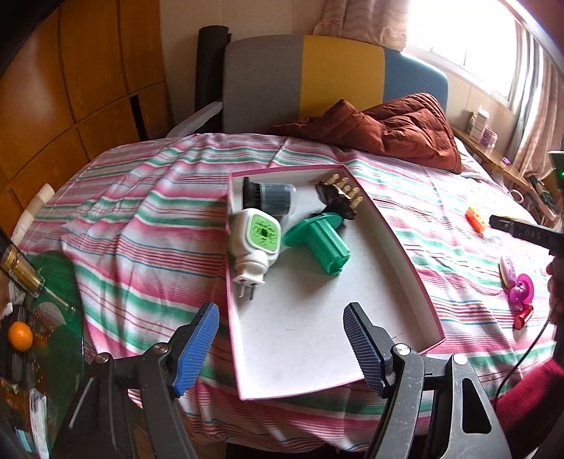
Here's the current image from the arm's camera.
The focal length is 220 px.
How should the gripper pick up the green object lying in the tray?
Grip it gently around its body.
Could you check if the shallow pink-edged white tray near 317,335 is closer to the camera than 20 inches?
Yes.
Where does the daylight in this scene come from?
Daylight comes in through the window at the upper right.
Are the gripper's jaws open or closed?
The gripper's jaws are open.
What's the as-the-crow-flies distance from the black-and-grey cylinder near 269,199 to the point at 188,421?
9.9 inches.
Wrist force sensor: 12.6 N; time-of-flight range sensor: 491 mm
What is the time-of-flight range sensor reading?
The time-of-flight range sensor reads 491 mm.
